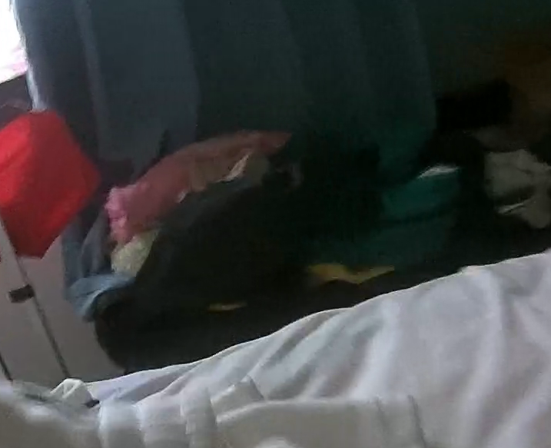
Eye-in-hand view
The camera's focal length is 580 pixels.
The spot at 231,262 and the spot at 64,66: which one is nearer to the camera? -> spot at 231,262
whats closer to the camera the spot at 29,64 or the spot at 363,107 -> spot at 29,64
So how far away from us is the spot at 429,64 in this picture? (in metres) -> 1.51
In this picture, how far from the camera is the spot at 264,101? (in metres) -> 1.42
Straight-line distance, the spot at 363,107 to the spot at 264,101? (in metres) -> 0.26
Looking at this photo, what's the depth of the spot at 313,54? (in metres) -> 1.44
